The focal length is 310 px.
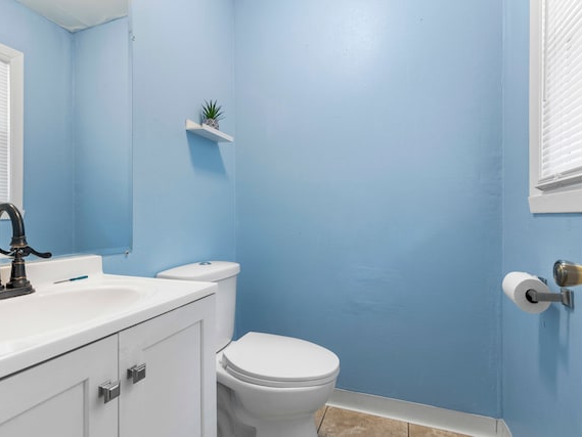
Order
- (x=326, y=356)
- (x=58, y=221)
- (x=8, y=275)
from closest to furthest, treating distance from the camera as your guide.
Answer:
1. (x=8, y=275)
2. (x=58, y=221)
3. (x=326, y=356)

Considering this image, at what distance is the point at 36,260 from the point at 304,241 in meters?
1.16

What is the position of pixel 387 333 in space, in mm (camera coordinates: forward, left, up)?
(1572, -494, -589)

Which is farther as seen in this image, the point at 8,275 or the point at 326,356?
the point at 326,356

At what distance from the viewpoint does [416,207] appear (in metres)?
1.52

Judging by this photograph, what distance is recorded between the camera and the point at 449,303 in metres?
1.48

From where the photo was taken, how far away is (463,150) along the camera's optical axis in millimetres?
1453

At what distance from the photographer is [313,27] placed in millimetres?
1695

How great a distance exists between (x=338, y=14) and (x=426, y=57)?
53 centimetres

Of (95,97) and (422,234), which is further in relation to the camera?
(422,234)

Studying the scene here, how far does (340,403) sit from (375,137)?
1.42 metres

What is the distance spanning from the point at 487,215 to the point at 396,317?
66 cm

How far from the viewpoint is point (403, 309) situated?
155 centimetres

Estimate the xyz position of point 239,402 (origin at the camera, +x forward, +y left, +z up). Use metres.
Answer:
(1.21, 0.20, -0.73)

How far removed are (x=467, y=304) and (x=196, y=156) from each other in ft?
4.94

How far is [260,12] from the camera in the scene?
1819 millimetres

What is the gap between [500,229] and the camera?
1413 mm

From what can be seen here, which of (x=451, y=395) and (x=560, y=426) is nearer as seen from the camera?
(x=560, y=426)

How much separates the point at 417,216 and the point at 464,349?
0.67 meters

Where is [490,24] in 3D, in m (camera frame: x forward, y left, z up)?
(1.41, -0.92, 0.90)

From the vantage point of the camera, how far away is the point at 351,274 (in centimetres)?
163

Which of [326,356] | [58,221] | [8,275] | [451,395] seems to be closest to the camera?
[8,275]

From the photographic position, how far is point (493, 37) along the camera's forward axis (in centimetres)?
141
